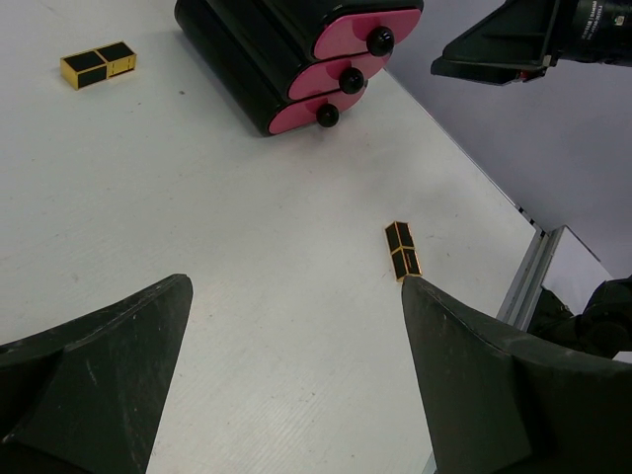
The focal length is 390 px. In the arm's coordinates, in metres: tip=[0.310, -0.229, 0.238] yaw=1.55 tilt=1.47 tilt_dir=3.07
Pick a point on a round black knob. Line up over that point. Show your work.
Round black knob: at (380, 41)
Where the gripper would land: (184, 392)
Offset right in the picture ≈ 0.112 m
Offset up in the picture ≈ 0.333 m
Picture right, in the arm's axes = (cos(yaw), sin(yaw)) = (cos(1.55), sin(1.55)) = (0.021, 1.000)
Picture up, in the arm's axes = (-sin(yaw), cos(yaw)) = (-1.000, 0.021)
Move = offset right · picture right + offset up · picture up = 0.112 · (0.021, 1.000) + 0.333 · (-1.000, 0.021) = (-0.331, 0.119) m
Goal = tip + move = (0.310, -0.229) + (-0.331, 0.119) = (-0.021, -0.110) m
Distance to move = √((-0.331)² + 0.119²) = 0.352 m
Lined up before the move (within 0.02 m)? 0.352 ≥ 0.02, so no
